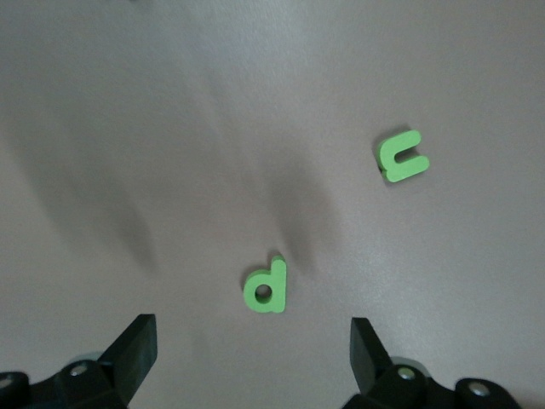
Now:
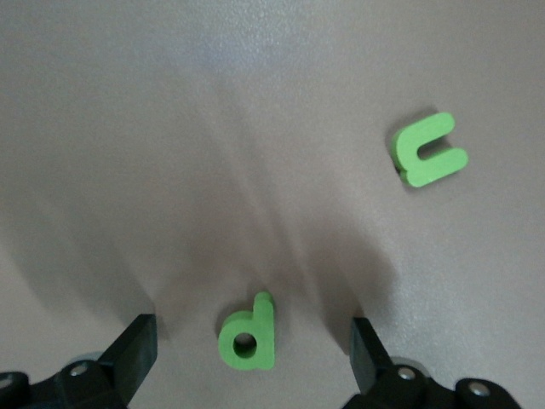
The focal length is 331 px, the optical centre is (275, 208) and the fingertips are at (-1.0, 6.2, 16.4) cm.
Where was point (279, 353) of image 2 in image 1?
[289, 300]
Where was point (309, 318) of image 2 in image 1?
[312, 275]
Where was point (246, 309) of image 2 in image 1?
[265, 268]
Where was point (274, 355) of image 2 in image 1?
[285, 302]
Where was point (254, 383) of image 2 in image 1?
[268, 323]
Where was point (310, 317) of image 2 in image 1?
[313, 275]
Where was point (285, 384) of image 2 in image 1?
[292, 325]
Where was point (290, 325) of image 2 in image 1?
[298, 281]
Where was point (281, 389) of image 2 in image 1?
[288, 328]
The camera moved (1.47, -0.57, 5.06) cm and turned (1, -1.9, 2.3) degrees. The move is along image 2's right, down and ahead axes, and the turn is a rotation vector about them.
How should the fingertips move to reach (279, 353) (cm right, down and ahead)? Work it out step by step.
Same point in image 1: (289, 300)
Lens distortion: small
Corrected for the turn = (289, 300) rotated by (-1, 1.9, -2.3) degrees = (304, 306)
Shift in y = 306 − 353 = -47 px
Pixels from centre = 306 − 208 = 98 px
Depth = (focal length × move down − pixels from centre × move ahead) / shift = (331 × (-0.57) − 98 × 5.06) / (-47) = (-188.67 − 495.88) / (-47) = -684.55 / (-47) = 14.6 cm
Right of the camera = (x − centre x) × depth / focal length = (279 − 275) × 14.6 / 331 = 0.2 cm
Down from the camera = (y − centre y) × depth / focal length = (353 − 208) × 14.6 / 331 = 6.4 cm
From the fingertips = (right, down, depth) − fingertips = (0.2, 6.4, 14.6) − (-1.0, 6.2, 16.4) = (1.2, 0.2, -1.8) cm
Would the fingertips close on that exact spot? yes
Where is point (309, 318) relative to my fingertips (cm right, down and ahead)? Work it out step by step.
Same point in image 1: (312, 275)
Lens distortion: small
Corrected for the turn = (312, 275) rotated by (-1, 1.9, -2.3) degrees = (326, 280)
Shift in y = 280 − 318 = -38 px
Pixels from centre = 280 − 208 = 72 px
Depth = (focal length × move down − pixels from centre × move ahead) / shift = (331 × (-0.57) − 72 × 5.06) / (-38) = (-188.67 − 364.32) / (-38) = -552.99 / (-38) = 14.6 cm
Right of the camera = (x − centre x) × depth / focal length = (309 − 275) × 14.6 / 331 = 1.5 cm
Down from the camera = (y − centre y) × depth / focal length = (318 − 208) × 14.6 / 331 = 4.9 cm
From the fingertips = (right, down, depth) − fingertips = (1.5, 4.9, 14.6) − (-1.0, 6.2, 16.4) = (2.5, -1.3, -1.8) cm
Would the fingertips close on that exact spot? maybe
